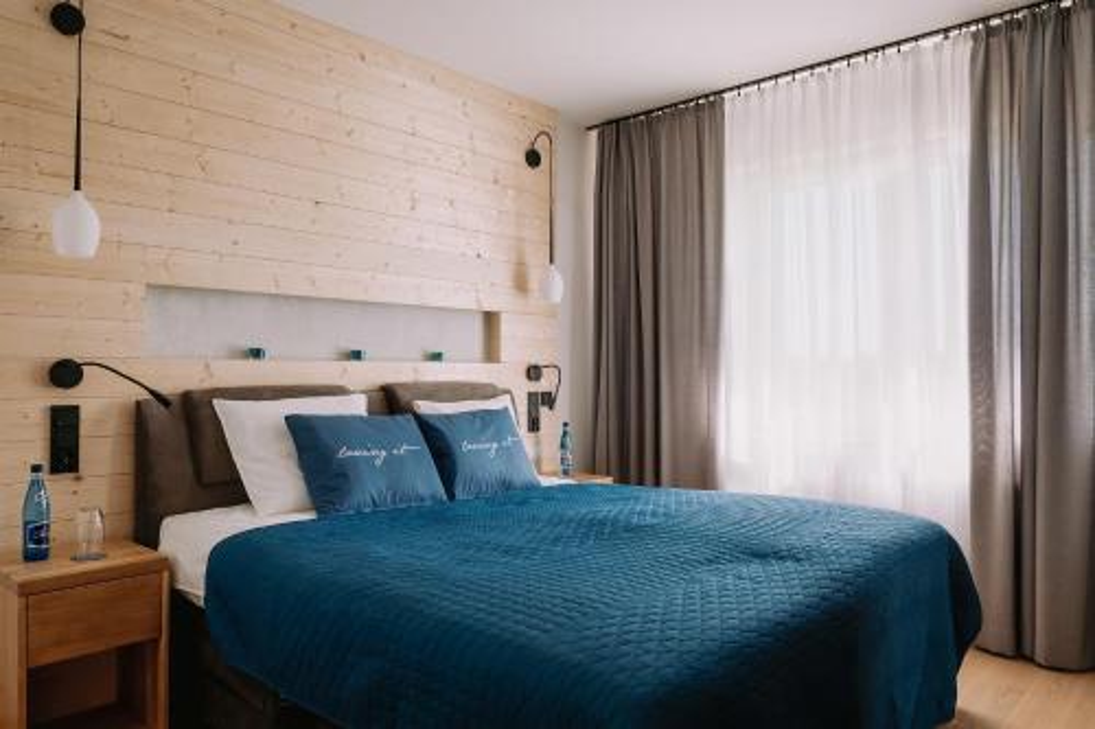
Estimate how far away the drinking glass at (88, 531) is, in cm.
236.9
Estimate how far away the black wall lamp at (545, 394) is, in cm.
433.2
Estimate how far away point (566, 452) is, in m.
4.156
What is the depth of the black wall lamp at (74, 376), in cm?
254.7
